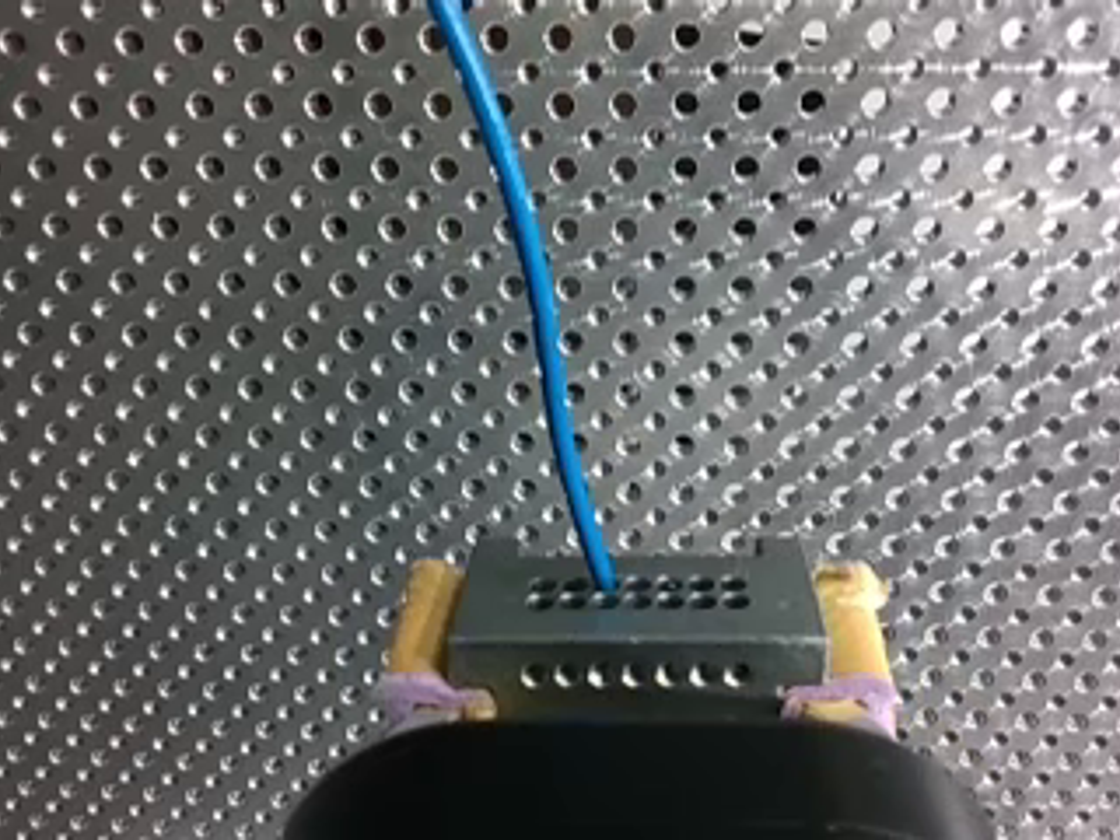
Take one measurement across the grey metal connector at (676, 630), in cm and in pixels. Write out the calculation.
True size ≈ 4.0 cm
Opposite edges: (446, 630), (824, 630)
Size in the image = 824 - 446 = 378 px
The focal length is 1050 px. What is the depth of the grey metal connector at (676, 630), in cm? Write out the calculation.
Depth = focal length * true size / size in the image = 1050 * 4.0 / 378 = 11.1 cm
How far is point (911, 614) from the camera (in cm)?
41.4
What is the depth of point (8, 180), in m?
0.364
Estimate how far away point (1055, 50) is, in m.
0.323
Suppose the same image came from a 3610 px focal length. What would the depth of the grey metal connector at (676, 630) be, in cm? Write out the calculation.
Depth = focal length * true size / size in the image = 3610 * 4.0 / 378 = 38.2 cm
